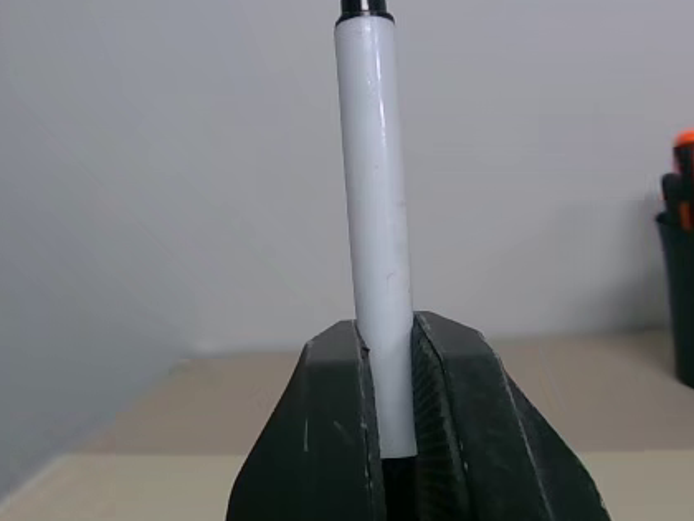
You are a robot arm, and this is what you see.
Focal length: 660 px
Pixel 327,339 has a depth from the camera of 9.0 cm.
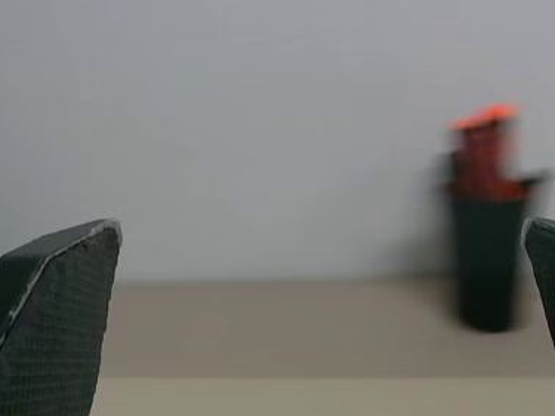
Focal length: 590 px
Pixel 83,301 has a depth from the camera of 8.5 cm.
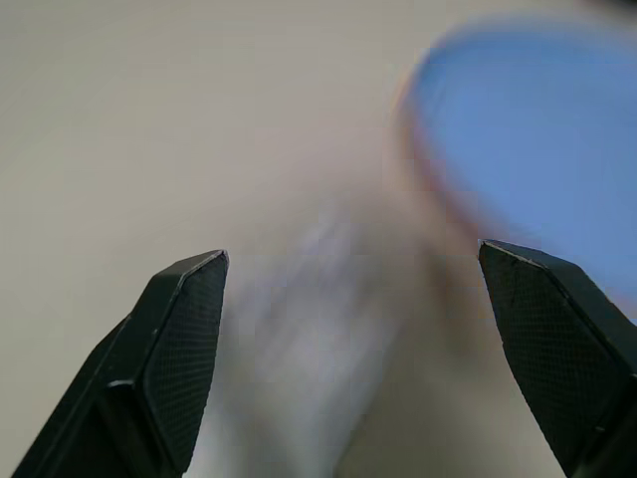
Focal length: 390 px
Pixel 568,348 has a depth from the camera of 6.7 cm.
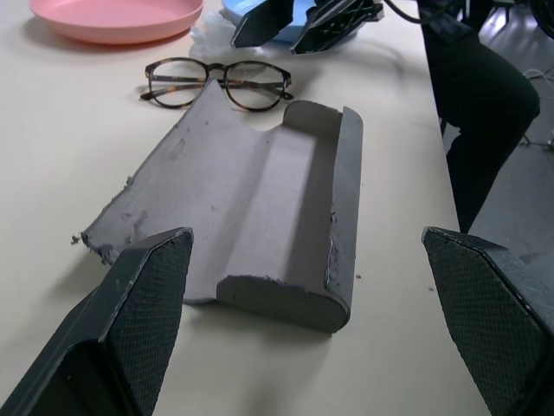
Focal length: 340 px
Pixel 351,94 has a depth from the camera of 32.3 cm.
